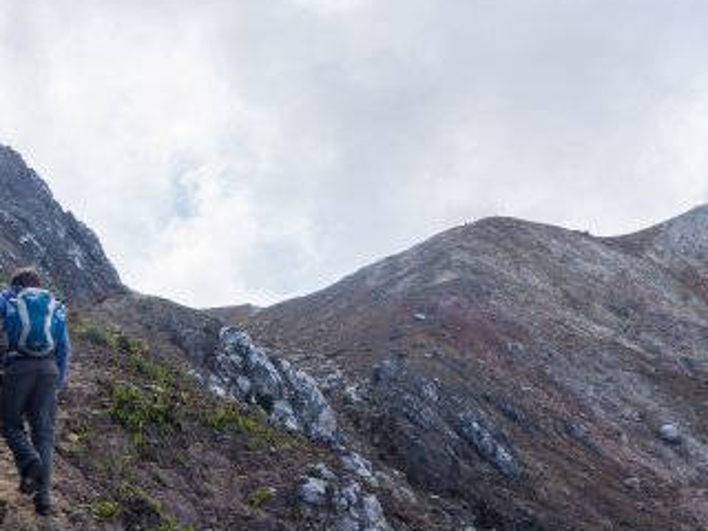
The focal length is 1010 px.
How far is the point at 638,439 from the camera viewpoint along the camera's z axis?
24753mm

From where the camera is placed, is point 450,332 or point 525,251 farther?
point 525,251

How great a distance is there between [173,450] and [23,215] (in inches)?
639

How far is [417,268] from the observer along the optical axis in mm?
34626

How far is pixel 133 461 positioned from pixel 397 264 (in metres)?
27.8

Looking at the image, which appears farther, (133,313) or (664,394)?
(664,394)

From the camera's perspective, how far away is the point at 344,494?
11.6 m

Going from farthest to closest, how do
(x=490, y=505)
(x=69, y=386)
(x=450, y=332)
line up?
(x=450, y=332)
(x=490, y=505)
(x=69, y=386)

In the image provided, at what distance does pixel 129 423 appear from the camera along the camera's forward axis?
1083 centimetres

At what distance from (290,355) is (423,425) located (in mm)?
6146

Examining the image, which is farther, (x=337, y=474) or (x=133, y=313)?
(x=133, y=313)

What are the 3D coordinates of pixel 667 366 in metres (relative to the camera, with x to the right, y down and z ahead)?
(9.73, 3.13, 30.97)

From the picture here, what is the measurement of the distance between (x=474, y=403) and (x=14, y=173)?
571 inches

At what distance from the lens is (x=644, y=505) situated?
67.4 ft

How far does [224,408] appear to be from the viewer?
13.0 metres

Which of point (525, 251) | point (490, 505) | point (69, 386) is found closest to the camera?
point (69, 386)

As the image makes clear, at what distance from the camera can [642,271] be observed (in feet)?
138

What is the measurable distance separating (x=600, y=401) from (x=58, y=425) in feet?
62.4

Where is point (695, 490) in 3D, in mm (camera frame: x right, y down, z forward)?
(7879, 5176, 22784)

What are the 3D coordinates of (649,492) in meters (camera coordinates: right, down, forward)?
(6.43, 4.94, 21.56)

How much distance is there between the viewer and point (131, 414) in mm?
10980

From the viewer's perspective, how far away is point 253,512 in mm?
10180

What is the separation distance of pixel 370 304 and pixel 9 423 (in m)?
23.2
